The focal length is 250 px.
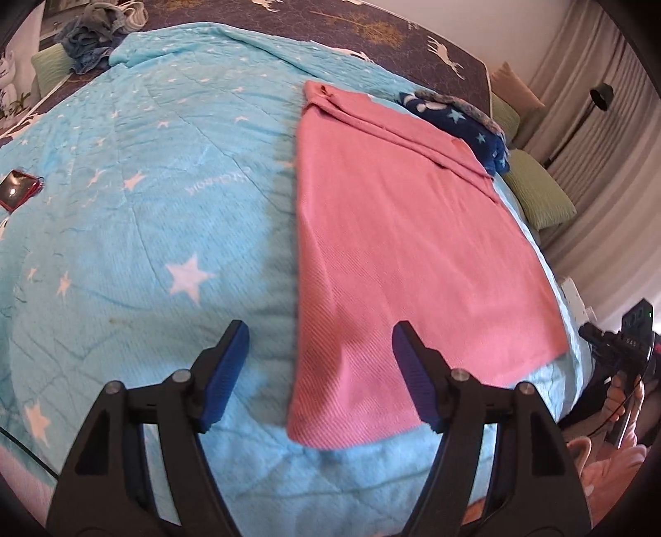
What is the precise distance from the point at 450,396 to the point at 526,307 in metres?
0.228

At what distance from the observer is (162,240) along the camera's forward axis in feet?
0.447

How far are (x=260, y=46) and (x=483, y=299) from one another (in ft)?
3.130

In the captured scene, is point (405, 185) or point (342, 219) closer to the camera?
point (342, 219)

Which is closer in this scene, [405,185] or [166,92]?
[405,185]

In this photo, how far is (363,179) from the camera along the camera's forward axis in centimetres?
21.9

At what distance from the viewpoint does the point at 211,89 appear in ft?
1.071

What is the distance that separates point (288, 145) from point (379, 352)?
0.205 metres

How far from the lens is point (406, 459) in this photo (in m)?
0.100

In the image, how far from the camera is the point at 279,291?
5.48 inches

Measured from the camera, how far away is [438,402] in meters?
0.065

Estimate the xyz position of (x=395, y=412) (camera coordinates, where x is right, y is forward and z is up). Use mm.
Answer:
(40, 111, -79)

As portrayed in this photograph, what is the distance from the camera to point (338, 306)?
0.441ft

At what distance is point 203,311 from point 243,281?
0.093ft

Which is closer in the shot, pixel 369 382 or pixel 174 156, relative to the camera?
pixel 369 382

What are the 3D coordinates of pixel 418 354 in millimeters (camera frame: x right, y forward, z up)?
(38, 87, -35)

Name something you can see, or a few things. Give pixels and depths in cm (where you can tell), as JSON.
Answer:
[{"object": "green pillow", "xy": [537, 193]}, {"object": "pink cloth", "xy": [396, 256], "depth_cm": 17.1}]

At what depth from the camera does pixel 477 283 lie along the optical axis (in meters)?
0.189
